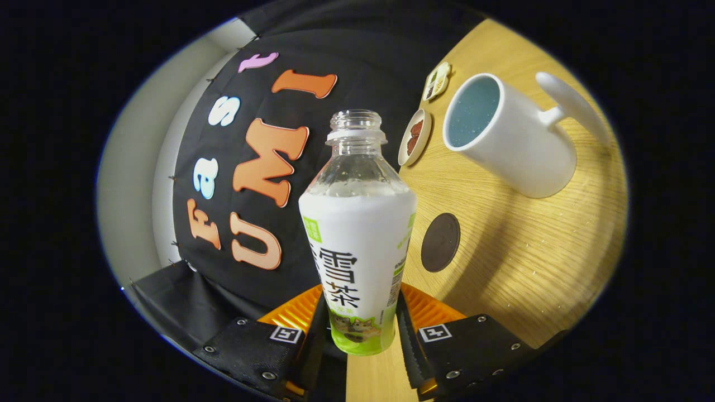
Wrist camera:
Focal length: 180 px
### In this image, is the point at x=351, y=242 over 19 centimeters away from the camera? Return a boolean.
false

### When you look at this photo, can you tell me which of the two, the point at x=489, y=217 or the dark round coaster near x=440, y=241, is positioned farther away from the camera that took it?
the dark round coaster near x=440, y=241

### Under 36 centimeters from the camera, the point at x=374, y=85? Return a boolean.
false

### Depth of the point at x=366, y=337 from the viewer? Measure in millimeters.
106 millimeters

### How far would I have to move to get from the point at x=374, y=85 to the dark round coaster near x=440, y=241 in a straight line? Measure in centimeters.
69.5 centimeters

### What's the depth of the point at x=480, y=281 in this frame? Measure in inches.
6.9 inches

